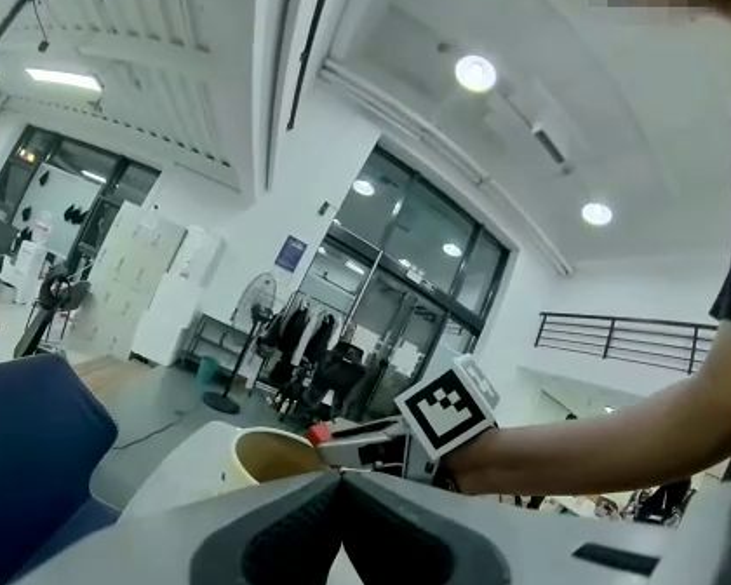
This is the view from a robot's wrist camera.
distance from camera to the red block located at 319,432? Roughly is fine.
about 0.3 meters
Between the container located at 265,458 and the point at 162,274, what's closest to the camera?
the container located at 265,458
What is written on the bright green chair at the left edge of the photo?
The chair at the left edge is dark blue, not bright green, and no writing can be seen on it.
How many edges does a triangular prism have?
Nine edges
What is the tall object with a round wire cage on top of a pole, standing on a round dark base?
A standing fan
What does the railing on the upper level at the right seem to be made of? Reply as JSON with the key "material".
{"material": "metal"}
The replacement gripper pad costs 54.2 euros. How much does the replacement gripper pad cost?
The replacement gripper pad costs 54.2 euros.
